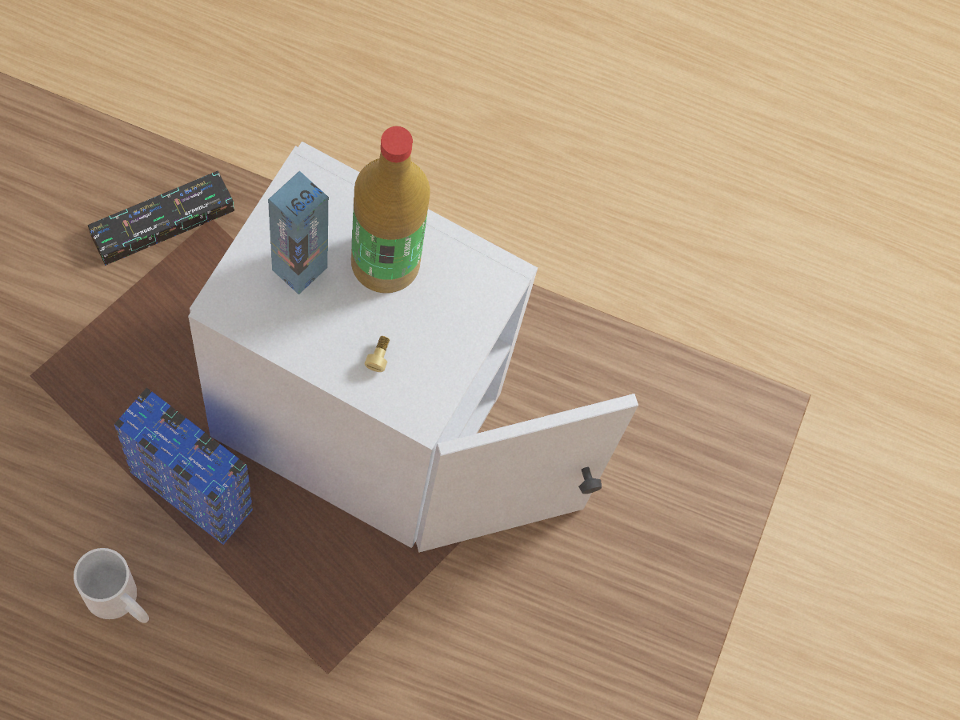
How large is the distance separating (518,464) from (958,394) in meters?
1.53

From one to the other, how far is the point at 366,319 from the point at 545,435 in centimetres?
23.1

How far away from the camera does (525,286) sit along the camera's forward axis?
6.761 feet

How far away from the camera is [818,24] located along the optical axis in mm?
3632

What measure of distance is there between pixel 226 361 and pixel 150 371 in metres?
0.39

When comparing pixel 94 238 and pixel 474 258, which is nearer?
pixel 474 258

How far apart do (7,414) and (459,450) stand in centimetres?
73.0

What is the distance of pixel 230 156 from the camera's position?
344.0cm

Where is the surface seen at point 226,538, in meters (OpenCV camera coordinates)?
(-0.321, 0.225, 2.378)

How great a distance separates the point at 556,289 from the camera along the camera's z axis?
11.178ft

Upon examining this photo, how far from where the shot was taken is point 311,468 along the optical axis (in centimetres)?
231.6

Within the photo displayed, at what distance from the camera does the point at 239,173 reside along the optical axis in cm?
256.5

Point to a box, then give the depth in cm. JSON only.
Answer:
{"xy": [185, 466], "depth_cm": 220.4}

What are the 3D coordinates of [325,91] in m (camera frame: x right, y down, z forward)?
(-0.288, -0.499, 3.499)

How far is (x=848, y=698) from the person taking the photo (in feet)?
10.51

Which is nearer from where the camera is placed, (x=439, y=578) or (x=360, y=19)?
(x=439, y=578)

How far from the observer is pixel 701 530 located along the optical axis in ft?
8.05

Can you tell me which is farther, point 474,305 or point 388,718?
point 388,718
